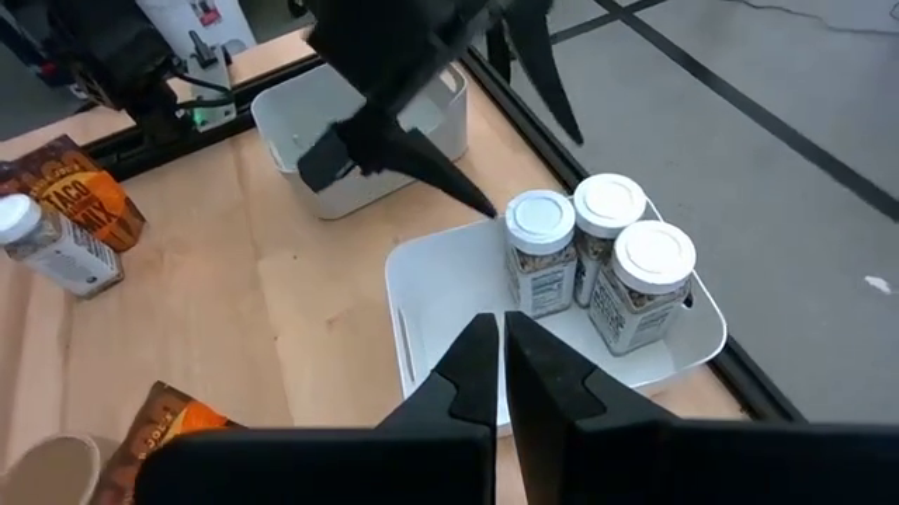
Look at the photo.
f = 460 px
Find x, y, z, in m, such that the white-capped spice jar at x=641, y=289 is at the fingertip point plus (x, y, z) along the camera axes x right, y down, z forward. -> (0.098, 0.001, 0.152)
